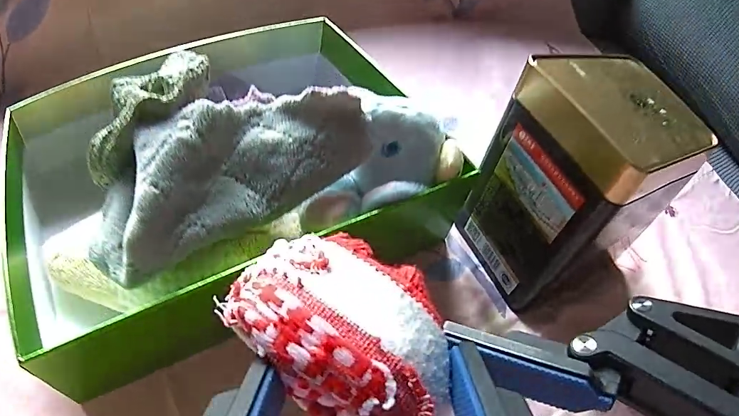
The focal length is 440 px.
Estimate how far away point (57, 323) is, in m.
0.214
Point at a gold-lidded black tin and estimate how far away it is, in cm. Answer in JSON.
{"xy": [594, 144], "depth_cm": 18.9}
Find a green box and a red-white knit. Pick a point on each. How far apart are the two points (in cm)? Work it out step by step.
Green box: at (87, 350), depth ≈ 16.6 cm
Red-white knit: at (349, 328), depth ≈ 10.3 cm
Difference in the image plane ≈ 12.8 cm
Depth difference = 16.6 − 10.3 = 6.3 cm
Straight-line distance = √(difference in the image plane² + depth difference²) = √(12.8² + 6.3²) = 14.3 cm
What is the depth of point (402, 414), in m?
0.102
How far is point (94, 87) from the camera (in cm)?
25.4
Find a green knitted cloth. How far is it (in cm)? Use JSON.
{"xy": [139, 100], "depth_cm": 17.7}
